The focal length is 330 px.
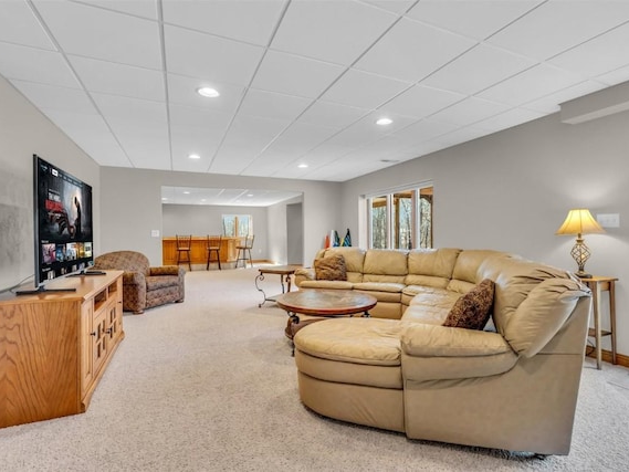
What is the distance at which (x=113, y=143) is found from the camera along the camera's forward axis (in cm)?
459

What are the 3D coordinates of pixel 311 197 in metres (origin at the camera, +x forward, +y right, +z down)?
(7.65, -0.07, -0.89)

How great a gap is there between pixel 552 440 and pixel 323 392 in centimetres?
120

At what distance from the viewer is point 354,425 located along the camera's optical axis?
6.46ft

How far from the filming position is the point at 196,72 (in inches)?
102

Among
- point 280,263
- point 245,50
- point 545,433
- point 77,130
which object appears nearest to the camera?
point 545,433

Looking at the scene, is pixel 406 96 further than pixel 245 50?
Yes

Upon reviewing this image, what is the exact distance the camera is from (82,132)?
4.09 meters

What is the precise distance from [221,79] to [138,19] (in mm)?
803

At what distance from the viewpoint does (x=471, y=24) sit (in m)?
1.98

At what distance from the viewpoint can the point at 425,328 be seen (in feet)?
6.01

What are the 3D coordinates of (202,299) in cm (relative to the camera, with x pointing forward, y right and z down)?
(597, -197, 111)

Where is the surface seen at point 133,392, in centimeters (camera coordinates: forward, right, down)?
(246, -131, 113)

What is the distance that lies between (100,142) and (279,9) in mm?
3764

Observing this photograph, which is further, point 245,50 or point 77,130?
point 77,130

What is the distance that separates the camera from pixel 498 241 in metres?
4.12

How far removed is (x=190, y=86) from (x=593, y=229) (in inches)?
146

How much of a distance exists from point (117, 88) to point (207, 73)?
0.88m

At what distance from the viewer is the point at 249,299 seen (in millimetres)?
5895

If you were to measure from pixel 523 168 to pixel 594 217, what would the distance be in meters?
0.95

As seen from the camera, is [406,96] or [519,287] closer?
[519,287]

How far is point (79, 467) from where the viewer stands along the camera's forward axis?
169 cm

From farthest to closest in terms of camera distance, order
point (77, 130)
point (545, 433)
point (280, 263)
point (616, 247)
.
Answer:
point (280, 263)
point (77, 130)
point (616, 247)
point (545, 433)
